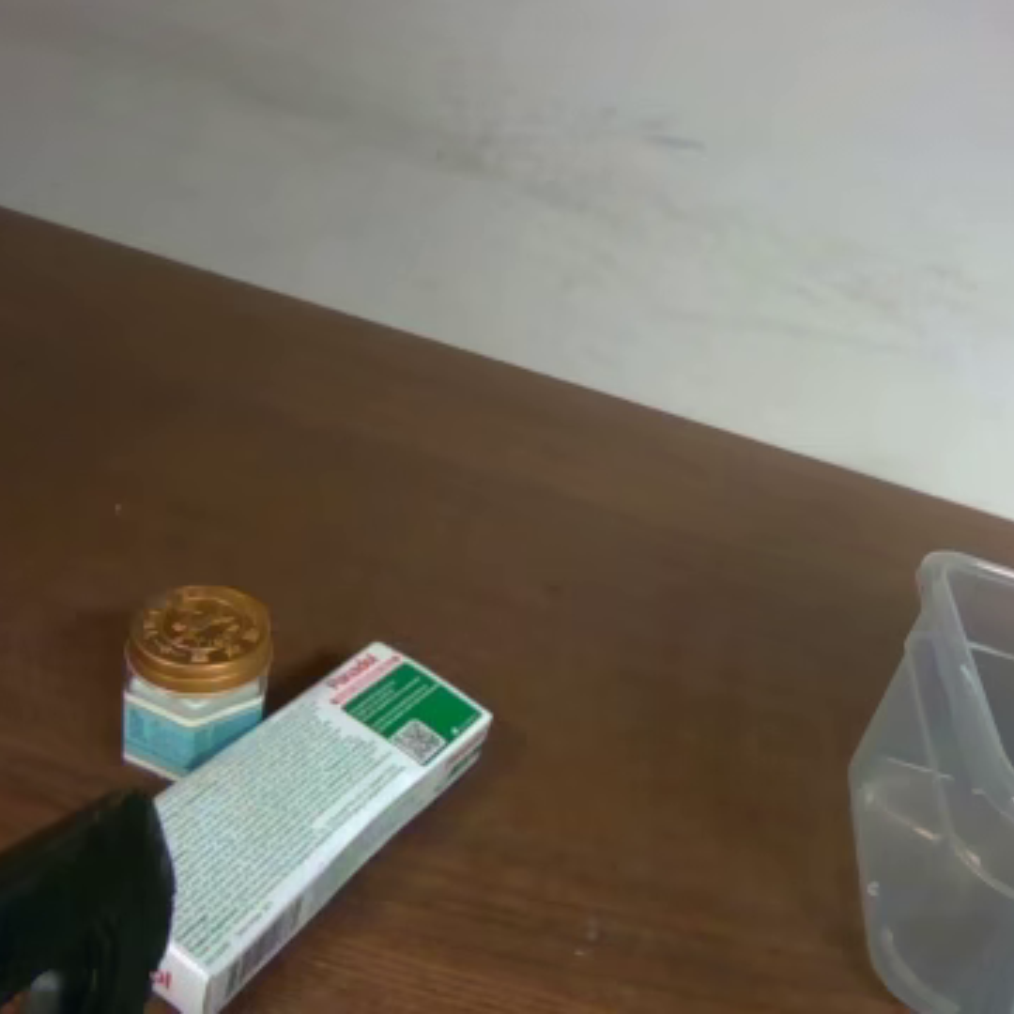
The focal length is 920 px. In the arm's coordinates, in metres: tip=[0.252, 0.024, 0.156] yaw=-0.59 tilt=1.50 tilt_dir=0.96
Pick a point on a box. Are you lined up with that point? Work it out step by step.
Box: at (283, 815)
Going straight down, the gripper lands: below the image
Error right in the image ≈ -0.054 m
Error up in the image ≈ 0.107 m
Image right, in the arm's axes = (cos(yaw), sin(yaw)) = (cos(-0.59), sin(-0.59)) = (0.831, -0.556)
Image up, in the arm's axes = (-sin(yaw), cos(yaw)) = (0.556, 0.831)
Move = error right * image right + error up * image up = -0.054 * (0.831, -0.556) + 0.107 * (0.556, 0.831) = (0.015, 0.119) m
Target = tip + move = (0.252, 0.024) + (0.015, 0.119) = (0.267, 0.143) m
Distance to move = sqrt(0.015^2 + 0.119^2) = 0.120 m
Lined up (within 0.02 m)? 0.120 >= 0.02, so no
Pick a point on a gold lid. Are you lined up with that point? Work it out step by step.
Gold lid: at (201, 632)
Going straight down, the gripper lands: below the image
Error right in the image ≈ -0.092 m
Error up in the image ≈ 0.147 m
Image right, in the arm's axes = (cos(yaw), sin(yaw)) = (cos(-0.59), sin(-0.59)) = (0.831, -0.556)
Image up, in the arm's axes = (-sin(yaw), cos(yaw)) = (0.556, 0.831)
Move = error right * image right + error up * image up = -0.092 * (0.831, -0.556) + 0.147 * (0.556, 0.831) = (0.005, 0.173) m
Target = tip + move = (0.252, 0.024) + (0.005, 0.173) = (0.257, 0.197) m
Distance to move = sqrt(0.005^2 + 0.173^2) = 0.173 m
Lined up (within 0.02 m)? 0.173 >= 0.02, so no
